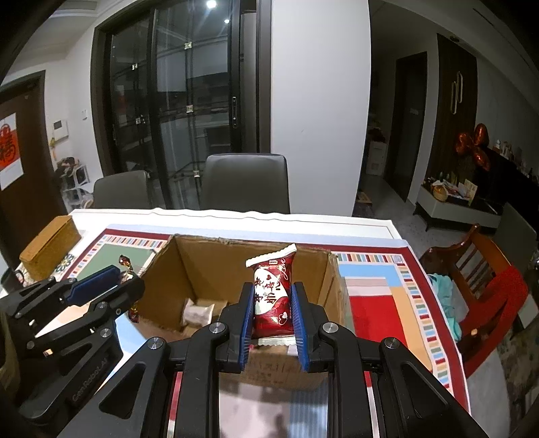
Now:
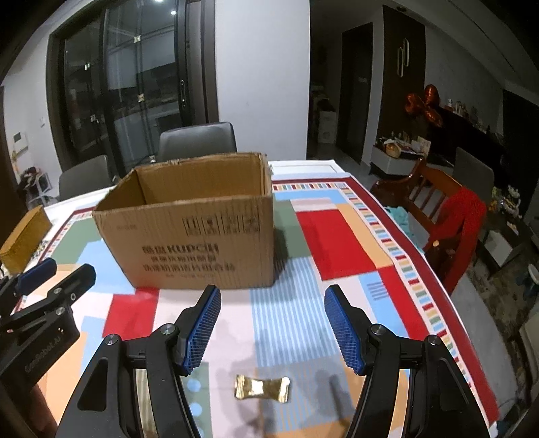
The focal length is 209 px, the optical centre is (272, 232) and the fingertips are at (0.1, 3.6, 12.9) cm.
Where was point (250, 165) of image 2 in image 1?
[316, 261]
